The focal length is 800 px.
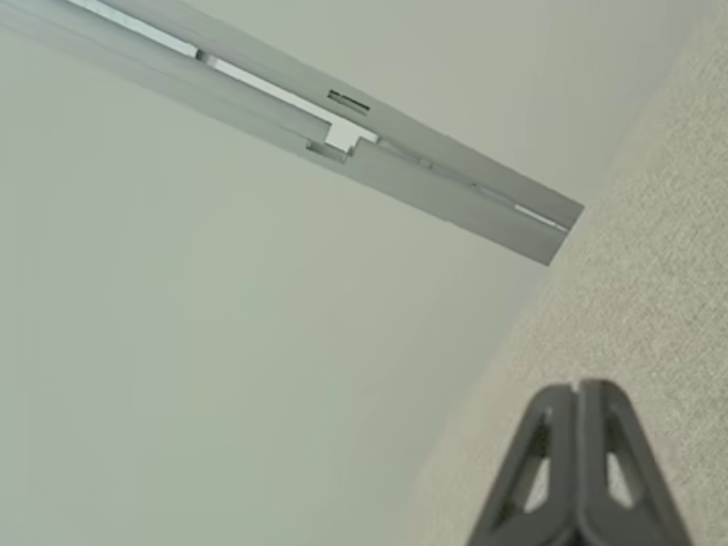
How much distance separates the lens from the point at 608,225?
377mm

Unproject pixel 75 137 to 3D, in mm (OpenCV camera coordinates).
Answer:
(-239, -114, 771)

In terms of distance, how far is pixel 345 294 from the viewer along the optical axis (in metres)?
0.82

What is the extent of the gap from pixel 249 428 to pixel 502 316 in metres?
0.31

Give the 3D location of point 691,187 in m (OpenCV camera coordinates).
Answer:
(0.129, -0.035, 0.304)

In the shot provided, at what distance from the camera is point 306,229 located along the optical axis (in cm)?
79.4

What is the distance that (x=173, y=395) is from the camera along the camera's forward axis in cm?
89.7

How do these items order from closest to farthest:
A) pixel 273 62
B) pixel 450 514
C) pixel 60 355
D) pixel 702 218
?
pixel 702 218 < pixel 450 514 < pixel 273 62 < pixel 60 355

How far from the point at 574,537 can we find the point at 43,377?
0.89m

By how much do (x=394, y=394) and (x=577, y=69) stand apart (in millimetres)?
390

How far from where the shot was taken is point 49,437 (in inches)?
36.84

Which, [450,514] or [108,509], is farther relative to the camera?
[108,509]

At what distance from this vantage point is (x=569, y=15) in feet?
2.23

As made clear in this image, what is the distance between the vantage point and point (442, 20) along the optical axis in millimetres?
695

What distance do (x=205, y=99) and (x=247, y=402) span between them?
0.32m

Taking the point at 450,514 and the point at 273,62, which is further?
the point at 273,62

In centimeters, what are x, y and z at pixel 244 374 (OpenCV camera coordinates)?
(-11.9, 10.7, 87.9)

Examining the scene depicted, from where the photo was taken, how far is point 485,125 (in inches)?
29.05

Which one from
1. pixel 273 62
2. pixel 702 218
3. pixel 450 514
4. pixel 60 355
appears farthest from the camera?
pixel 60 355

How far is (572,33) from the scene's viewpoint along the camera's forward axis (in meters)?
0.69

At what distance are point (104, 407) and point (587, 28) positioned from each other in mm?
619

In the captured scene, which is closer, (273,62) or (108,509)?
(273,62)

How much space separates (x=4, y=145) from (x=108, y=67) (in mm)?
125
